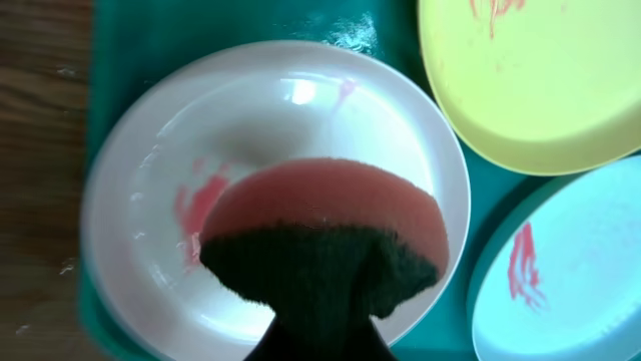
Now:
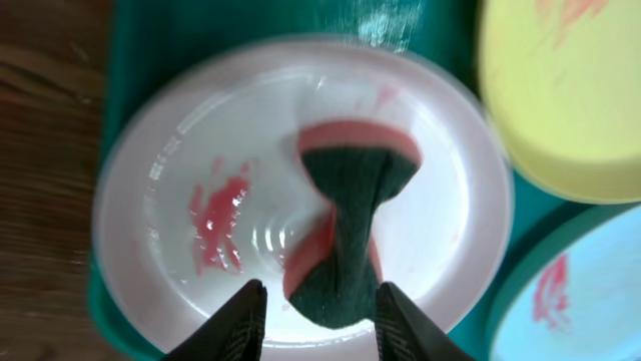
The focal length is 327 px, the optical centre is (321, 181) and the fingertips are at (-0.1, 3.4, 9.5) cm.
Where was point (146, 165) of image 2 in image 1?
[132, 169]
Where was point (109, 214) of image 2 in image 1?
[100, 215]
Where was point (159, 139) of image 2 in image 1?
[143, 143]
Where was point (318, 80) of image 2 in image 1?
[285, 80]
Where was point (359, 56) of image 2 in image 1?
[319, 56]
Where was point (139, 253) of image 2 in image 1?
[129, 254]
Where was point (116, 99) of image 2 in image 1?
[100, 109]
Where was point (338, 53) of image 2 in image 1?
[300, 54]
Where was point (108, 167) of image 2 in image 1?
[97, 171]
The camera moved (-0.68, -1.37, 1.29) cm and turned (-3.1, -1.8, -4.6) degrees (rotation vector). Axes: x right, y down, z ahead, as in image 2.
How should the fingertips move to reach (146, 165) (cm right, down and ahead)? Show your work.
Match in image 1: (132, 169)
Lens distortion: small
Without the rotation = (132, 169) rotated by (3.1, 1.8, 4.6) degrees = (147, 137)
Disparity in y = 137 - 165 = -28 px
Pixels from centre = 137 - 181 = -44 px
Depth = (focal length * move down - pixels from centre * move ahead) / disparity = (327 * (-1.37) - (-44) * 1.29) / (-28) = (-447.99 - (-56.76)) / (-28) = -391.23 / (-28) = 14.0 cm
Right of the camera = (x - centre x) * depth / focal length = (146 - 321) * 14.0 / 327 = -7.5 cm
Down from the camera = (y - centre y) * depth / focal length = (165 - 181) * 14.0 / 327 = -0.7 cm
Offset = (right, down, depth) - fingertips = (-7.5, -0.7, 14.0) - (-0.1, 3.4, 9.5) = (-7.4, -4.1, 4.5) cm
Between the fingers? no
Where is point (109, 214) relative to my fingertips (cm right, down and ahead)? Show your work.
Match in image 1: (100, 215)
Lens distortion: small
Without the rotation = (100, 215) rotated by (3.1, 1.8, 4.6) degrees = (114, 180)
Disparity in y = 180 - 214 = -34 px
Pixels from centre = 180 - 181 = -1 px
Depth = (focal length * move down - pixels from centre * move ahead) / disparity = (327 * (-1.37) - (-1) * 1.29) / (-34) = (-447.99 - (-1.29)) / (-34) = -446.7 / (-34) = 13.1 cm
Right of the camera = (x - centre x) * depth / focal length = (109 - 321) * 13.1 / 327 = -8.5 cm
Down from the camera = (y - centre y) * depth / focal length = (214 - 181) * 13.1 / 327 = 1.3 cm
Offset = (right, down, depth) - fingertips = (-8.5, 1.3, 13.1) - (-0.1, 3.4, 9.5) = (-8.4, -2.1, 3.6) cm
Between the fingers? no
